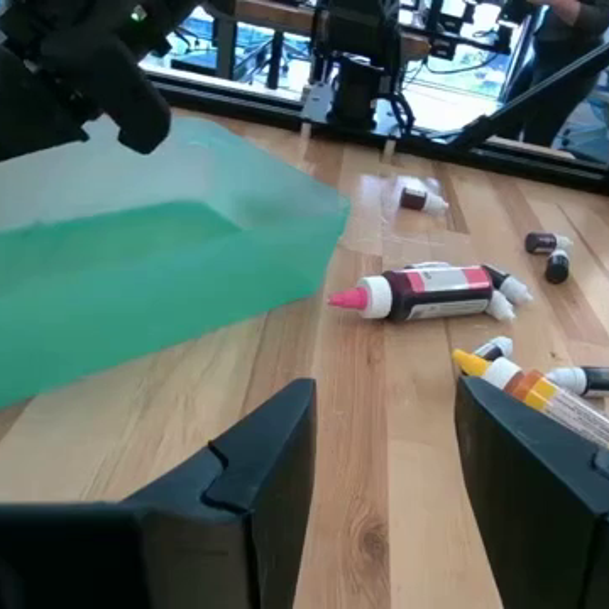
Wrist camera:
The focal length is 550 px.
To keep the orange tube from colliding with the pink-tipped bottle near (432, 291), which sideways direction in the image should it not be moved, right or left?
Left.

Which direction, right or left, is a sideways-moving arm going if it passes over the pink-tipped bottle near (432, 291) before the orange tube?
Right.

